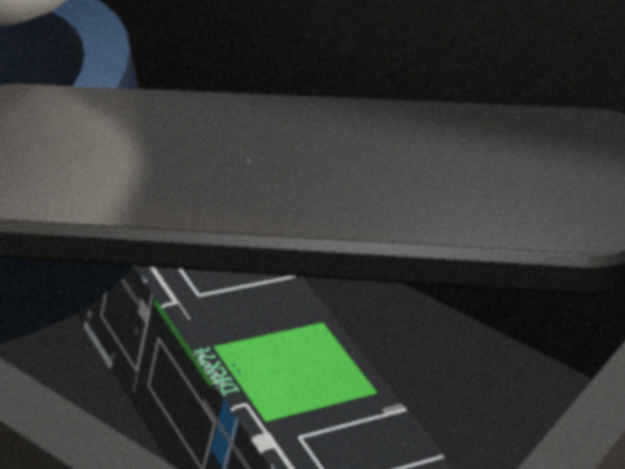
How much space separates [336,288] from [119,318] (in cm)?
8.1

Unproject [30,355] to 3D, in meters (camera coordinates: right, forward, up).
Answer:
(-0.084, 0.469, -0.036)

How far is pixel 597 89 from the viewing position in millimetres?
385

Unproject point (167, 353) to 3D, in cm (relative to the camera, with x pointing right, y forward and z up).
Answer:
(-3.7, 40.6, -3.1)

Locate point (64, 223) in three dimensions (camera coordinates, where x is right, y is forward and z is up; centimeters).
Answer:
(-4.7, 30.1, 0.2)

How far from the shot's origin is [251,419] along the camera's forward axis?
1.240 ft

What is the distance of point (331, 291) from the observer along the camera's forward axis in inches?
18.98

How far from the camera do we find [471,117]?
0.34m

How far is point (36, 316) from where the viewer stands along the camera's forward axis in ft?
1.25

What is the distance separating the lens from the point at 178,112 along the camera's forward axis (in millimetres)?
350

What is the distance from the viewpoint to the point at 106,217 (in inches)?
11.89

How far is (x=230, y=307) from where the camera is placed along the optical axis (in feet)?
1.34

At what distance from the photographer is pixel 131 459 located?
225 mm
